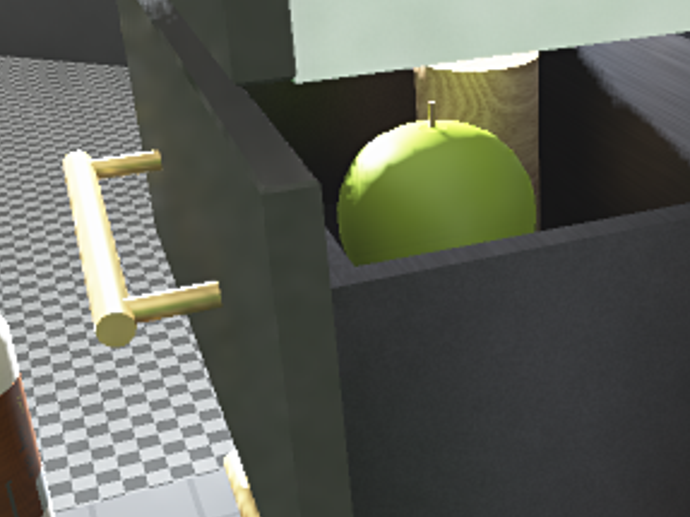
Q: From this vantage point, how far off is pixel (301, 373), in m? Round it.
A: Pixel (301, 373) sits about 0.24 metres away.
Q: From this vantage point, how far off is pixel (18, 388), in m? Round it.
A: Pixel (18, 388) sits about 0.54 metres away.
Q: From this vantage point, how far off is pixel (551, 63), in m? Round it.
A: Pixel (551, 63) sits about 0.52 metres away.
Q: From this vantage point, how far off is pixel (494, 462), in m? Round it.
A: Pixel (494, 462) sits about 0.26 metres away.
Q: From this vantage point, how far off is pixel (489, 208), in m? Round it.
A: Pixel (489, 208) sits about 0.40 metres away.
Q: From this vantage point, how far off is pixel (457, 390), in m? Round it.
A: Pixel (457, 390) sits about 0.25 metres away.
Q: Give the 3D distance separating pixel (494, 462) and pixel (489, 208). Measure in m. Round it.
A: Estimated: 0.16 metres.
